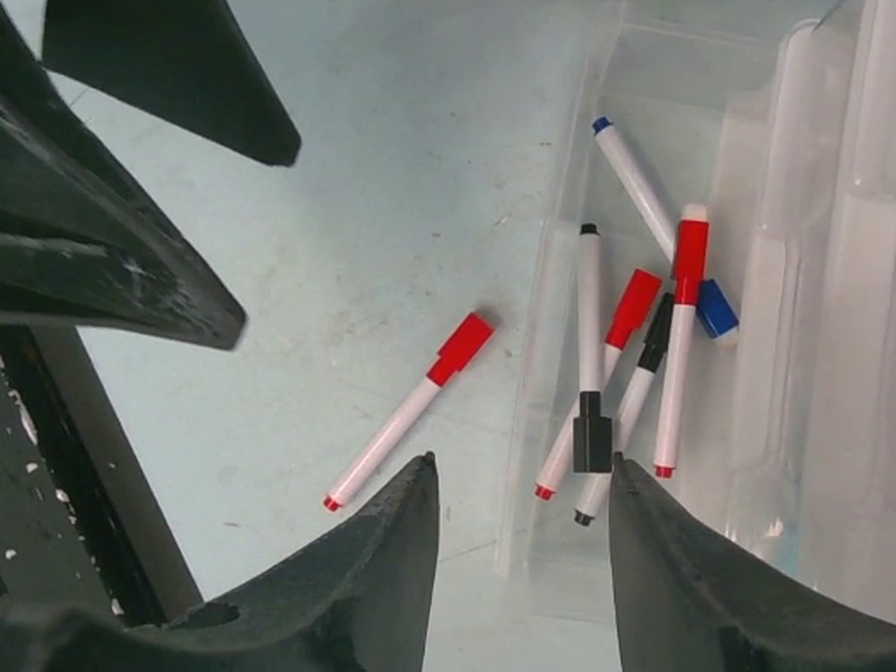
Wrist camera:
If a visual-servo error is the red marker @ (458,353)'s pixel position minus the red-capped marker @ (633,310)'s, does the x part of that error point left or right?
=> left
Moving the blue marker @ (713,310) only sideways to close the gap with the red marker @ (458,353), does it go right or left?
=> left
The blue marker @ (713,310) should sit in the middle of the final image. Trimming is not allowed, only adding canvas: which side, right or left?
=> right
